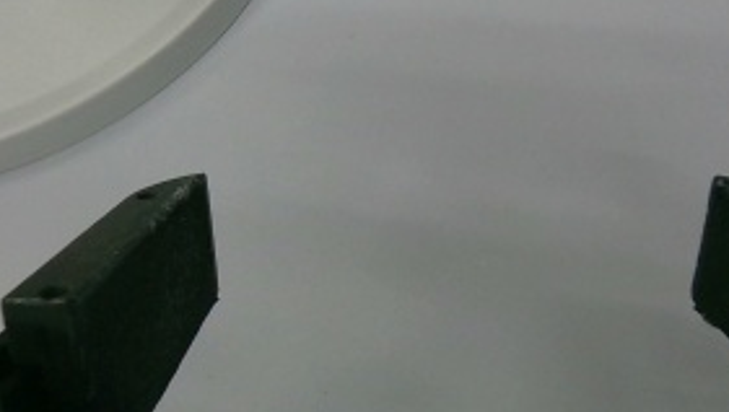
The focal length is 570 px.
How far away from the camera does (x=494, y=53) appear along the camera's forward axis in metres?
0.156

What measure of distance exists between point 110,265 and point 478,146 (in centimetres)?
9.9

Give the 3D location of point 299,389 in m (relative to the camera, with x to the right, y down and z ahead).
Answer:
(-0.013, 0.039, 0.123)

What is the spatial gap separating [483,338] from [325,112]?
73 millimetres

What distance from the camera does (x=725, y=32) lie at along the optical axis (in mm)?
150

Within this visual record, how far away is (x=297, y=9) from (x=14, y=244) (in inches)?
3.96

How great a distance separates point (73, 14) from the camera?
0.171m

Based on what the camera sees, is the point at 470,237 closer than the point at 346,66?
Yes

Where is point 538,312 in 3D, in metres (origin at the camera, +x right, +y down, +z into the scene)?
(0.038, 0.023, 0.123)

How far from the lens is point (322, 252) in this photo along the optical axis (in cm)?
13.6

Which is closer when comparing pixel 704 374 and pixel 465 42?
pixel 704 374

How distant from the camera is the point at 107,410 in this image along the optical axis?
6.6 centimetres

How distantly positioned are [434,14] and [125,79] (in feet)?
0.295

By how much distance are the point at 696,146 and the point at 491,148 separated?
5.2cm

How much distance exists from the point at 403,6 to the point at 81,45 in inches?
3.72

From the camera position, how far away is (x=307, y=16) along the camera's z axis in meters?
0.171

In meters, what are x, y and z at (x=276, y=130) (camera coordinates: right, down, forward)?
(-0.024, -0.021, 0.154)

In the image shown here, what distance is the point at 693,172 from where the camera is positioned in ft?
0.435

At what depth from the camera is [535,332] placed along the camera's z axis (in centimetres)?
12.2

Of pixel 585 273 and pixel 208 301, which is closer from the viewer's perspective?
pixel 208 301

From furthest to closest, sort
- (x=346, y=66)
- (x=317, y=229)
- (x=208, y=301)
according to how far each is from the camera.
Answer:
(x=346, y=66)
(x=317, y=229)
(x=208, y=301)

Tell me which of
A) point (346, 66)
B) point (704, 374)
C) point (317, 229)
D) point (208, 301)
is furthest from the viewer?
point (346, 66)

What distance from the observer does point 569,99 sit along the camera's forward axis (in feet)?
0.480
